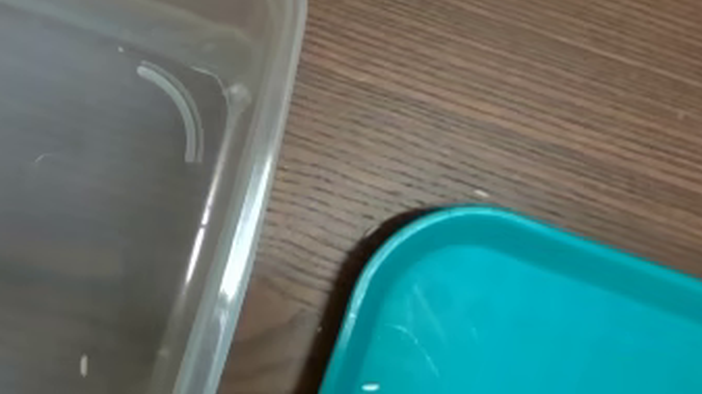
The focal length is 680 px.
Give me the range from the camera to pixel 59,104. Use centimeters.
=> About 23.6 centimeters.
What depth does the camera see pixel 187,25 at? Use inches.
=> About 9.7 inches.
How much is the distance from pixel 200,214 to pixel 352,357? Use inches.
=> About 3.0 inches.
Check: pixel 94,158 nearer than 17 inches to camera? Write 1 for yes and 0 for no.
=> 1
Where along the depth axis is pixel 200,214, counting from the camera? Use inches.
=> About 9.6 inches.
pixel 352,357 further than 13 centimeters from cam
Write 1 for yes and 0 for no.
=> 1
